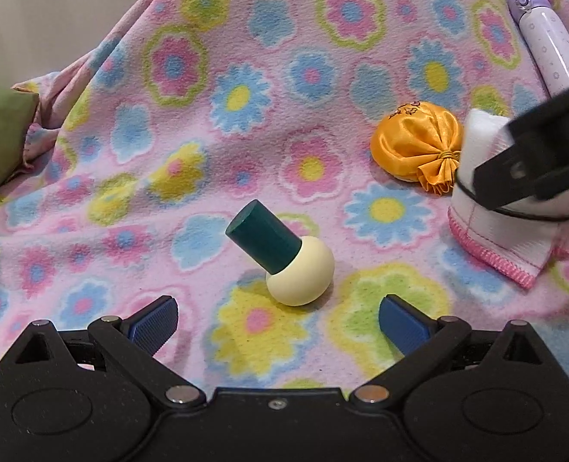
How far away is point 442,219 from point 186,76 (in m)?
0.252

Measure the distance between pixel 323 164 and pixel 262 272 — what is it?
121mm

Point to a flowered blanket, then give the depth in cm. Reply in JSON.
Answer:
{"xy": [232, 52], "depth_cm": 26.5}

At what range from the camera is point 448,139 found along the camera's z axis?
20.7 cm

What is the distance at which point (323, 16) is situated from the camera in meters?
0.247

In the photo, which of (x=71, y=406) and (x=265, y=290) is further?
(x=265, y=290)

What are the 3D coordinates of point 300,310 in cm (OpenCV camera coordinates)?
(0.8, 4.0, 15.9)

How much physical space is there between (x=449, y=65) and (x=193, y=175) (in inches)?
10.30

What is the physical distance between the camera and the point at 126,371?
2.58 inches

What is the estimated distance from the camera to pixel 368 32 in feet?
0.811

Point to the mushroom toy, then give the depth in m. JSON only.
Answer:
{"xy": [284, 258], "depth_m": 0.151}

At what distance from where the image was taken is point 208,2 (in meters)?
0.242

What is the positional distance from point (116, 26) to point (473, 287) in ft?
1.313

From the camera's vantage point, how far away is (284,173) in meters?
0.267

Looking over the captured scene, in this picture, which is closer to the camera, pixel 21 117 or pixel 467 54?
pixel 467 54

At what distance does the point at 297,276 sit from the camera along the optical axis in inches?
5.95

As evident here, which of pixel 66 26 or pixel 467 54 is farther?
pixel 66 26

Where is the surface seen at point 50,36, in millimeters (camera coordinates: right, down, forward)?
(-308, -256, 277)

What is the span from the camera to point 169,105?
0.275m
